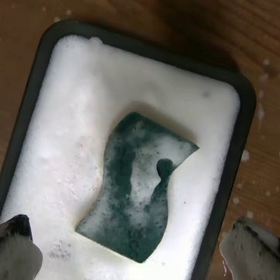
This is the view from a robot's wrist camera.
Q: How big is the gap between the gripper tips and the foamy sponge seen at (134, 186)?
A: around 11.8 cm
